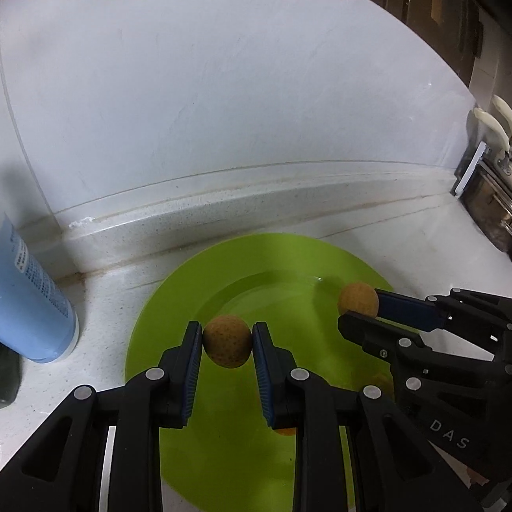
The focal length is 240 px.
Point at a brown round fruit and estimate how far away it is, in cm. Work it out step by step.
Position in the image: (226, 334)
Endpoints: (227, 315), (227, 368)
Size in the image = 368 - 315 = 53 px
True size ≈ 2.7 cm
Depth = focal length · true size / size in the image = 240 · 2.7 / 53 = 12.2 cm
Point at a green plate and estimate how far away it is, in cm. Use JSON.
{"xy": [226, 462], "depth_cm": 10.9}
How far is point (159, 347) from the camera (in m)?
0.15
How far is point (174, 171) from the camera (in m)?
0.17
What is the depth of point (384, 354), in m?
0.10
